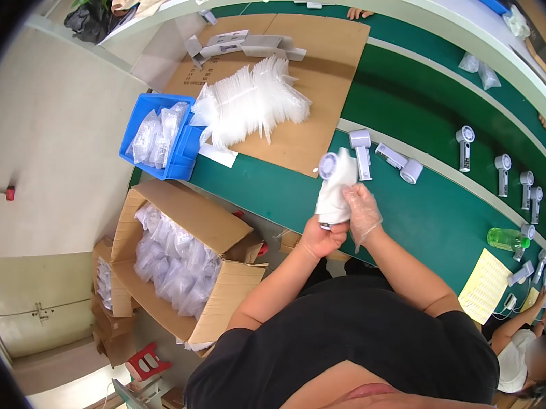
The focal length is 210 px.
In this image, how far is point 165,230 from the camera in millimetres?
786

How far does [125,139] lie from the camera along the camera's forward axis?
2.387 ft

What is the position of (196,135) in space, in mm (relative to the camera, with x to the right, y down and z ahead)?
(-276, -248, 693)

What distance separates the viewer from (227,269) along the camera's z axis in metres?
0.579

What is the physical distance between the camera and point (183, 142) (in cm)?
64.6

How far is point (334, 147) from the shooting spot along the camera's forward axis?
0.455 m

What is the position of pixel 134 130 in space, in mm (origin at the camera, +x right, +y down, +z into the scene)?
(-602, -320, 726)

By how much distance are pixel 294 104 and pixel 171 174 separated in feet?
1.510

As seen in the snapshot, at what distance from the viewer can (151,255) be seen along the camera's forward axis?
2.668 ft

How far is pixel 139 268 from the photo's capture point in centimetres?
78.1

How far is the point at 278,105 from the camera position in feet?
1.807

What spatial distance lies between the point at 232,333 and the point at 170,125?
2.029ft

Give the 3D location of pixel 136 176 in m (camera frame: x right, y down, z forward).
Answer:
(-1.255, -0.265, 1.631)

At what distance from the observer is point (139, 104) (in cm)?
70.3
